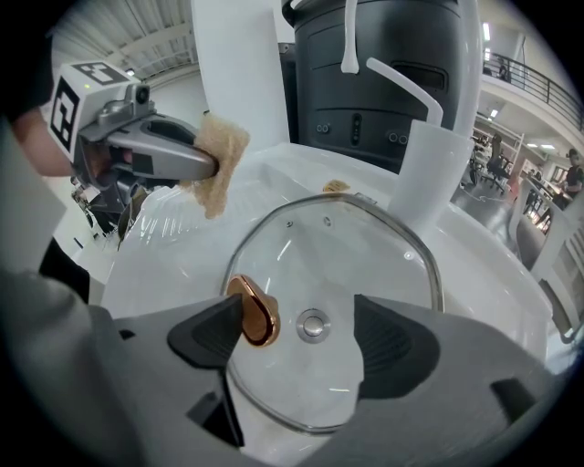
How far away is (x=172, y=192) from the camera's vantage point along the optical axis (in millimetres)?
328

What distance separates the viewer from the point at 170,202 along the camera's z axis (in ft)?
1.08

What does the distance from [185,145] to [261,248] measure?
203mm

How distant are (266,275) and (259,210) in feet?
0.46

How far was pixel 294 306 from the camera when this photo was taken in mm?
247

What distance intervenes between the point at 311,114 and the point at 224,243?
1.593 ft

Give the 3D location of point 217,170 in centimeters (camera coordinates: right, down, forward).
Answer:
(-7.4, -5.5, 11.3)

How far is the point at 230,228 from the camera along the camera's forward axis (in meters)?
0.27

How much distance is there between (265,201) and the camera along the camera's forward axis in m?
0.31

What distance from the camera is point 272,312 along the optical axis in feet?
0.31

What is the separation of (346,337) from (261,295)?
0.642 ft

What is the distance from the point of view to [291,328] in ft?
0.72

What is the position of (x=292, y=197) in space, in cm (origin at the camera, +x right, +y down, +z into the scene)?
(-0.8, -6.5, 28.0)

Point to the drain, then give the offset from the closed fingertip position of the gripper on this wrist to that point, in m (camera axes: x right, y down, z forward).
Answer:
(312, 325), offset (0.037, 0.125, 0.115)

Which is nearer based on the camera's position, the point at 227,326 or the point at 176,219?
the point at 227,326

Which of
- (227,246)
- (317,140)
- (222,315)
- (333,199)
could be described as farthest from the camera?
(317,140)

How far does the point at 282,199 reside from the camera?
305 millimetres

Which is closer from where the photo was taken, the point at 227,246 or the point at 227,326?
the point at 227,326
